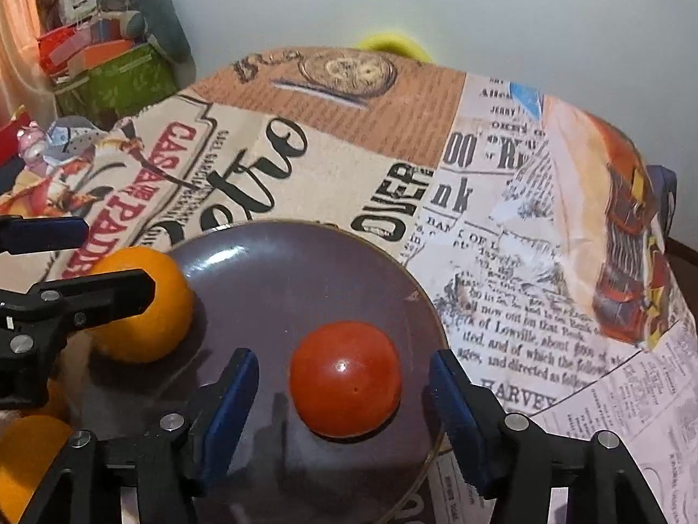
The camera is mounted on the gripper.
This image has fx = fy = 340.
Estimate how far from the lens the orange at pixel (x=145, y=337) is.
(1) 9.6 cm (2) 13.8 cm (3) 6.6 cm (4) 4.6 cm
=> (2) 13.8 cm
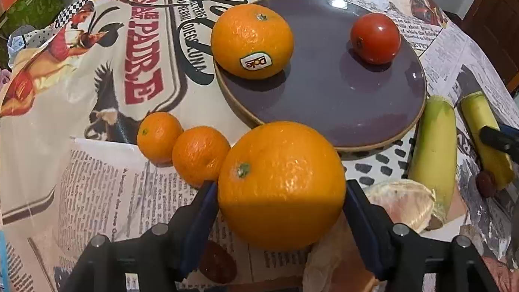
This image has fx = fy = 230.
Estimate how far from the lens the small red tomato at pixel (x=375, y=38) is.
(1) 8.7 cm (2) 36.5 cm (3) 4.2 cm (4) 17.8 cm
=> (4) 17.8 cm
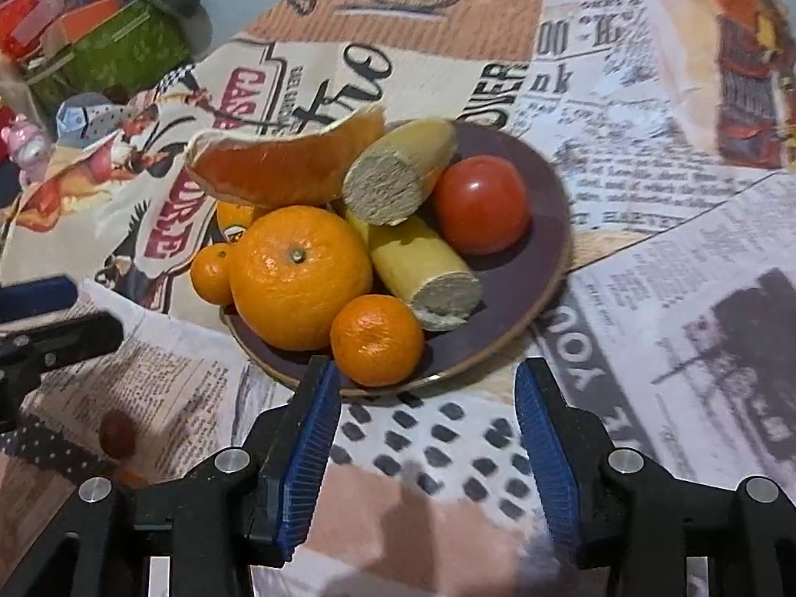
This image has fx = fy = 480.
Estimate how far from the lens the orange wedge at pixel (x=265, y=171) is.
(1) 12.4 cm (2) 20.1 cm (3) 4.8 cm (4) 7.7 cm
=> (2) 20.1 cm
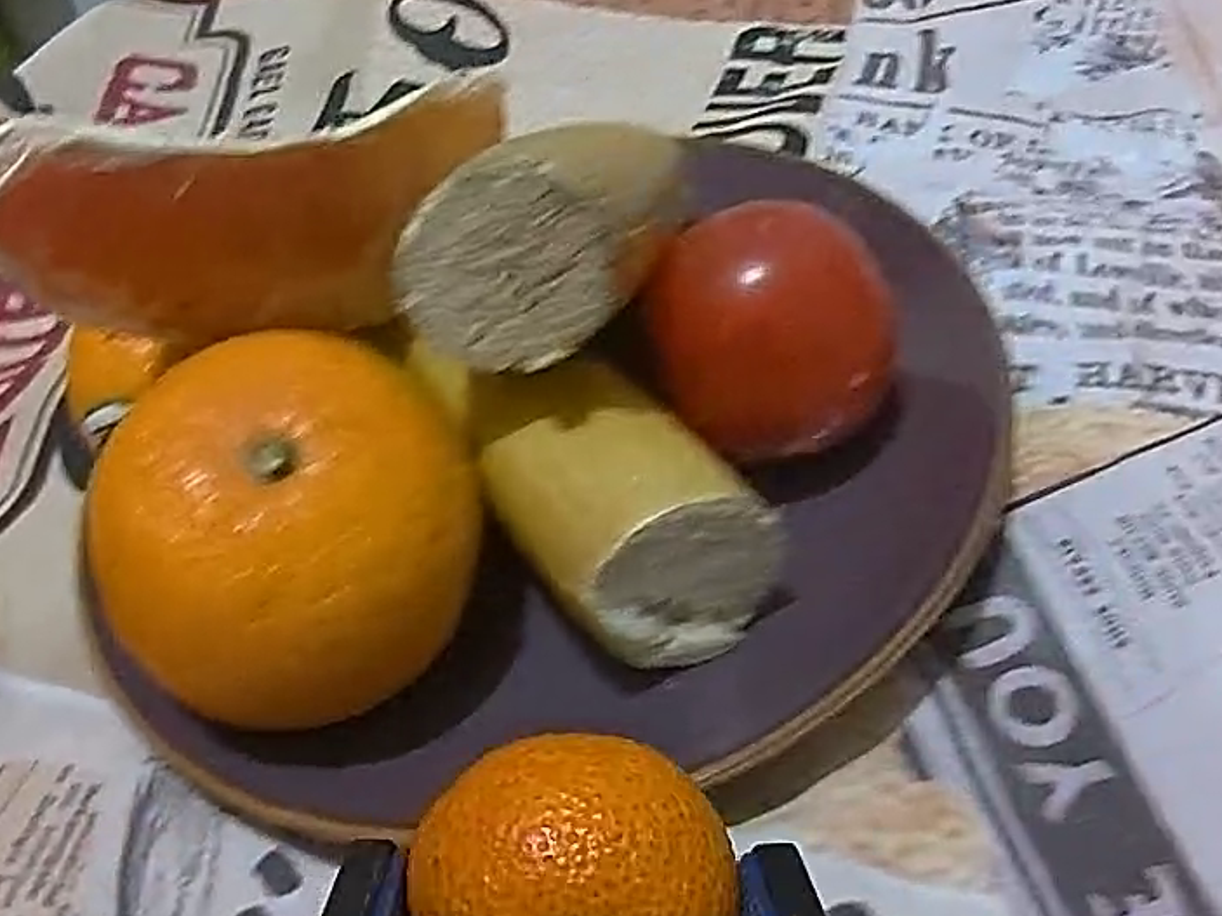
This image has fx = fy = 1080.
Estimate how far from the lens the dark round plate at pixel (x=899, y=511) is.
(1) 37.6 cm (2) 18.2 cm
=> (2) 18.2 cm
